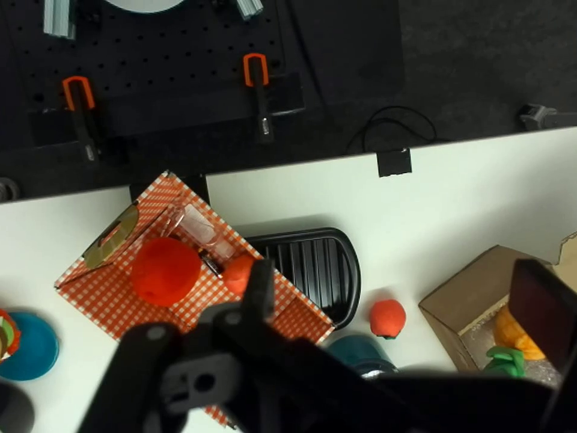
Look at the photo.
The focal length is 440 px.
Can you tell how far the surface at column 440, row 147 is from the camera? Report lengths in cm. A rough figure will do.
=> 62 cm
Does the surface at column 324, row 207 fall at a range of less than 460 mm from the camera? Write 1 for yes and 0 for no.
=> 0
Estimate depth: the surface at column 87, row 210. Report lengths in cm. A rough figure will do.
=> 60 cm
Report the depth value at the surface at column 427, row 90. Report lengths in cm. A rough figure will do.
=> 140 cm
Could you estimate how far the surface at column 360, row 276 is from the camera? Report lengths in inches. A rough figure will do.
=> 26 in
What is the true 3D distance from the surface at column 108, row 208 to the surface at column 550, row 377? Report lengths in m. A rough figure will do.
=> 0.69 m
